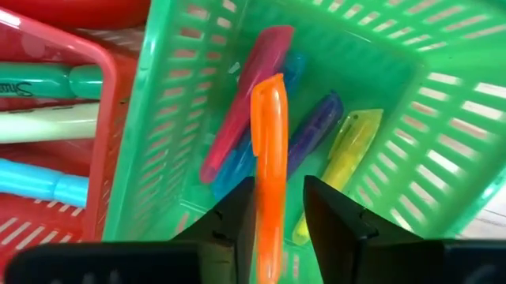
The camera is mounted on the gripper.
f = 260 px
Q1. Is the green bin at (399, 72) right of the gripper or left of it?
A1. Right

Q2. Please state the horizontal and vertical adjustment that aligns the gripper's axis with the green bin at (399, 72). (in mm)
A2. Right by 54 mm and up by 45 mm

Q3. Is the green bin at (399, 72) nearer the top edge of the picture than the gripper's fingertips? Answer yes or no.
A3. Yes

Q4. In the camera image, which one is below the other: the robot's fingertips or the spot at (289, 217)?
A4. The spot at (289, 217)

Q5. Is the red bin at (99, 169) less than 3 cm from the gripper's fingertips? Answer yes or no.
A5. No

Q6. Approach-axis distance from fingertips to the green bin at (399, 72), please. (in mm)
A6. About 24 mm

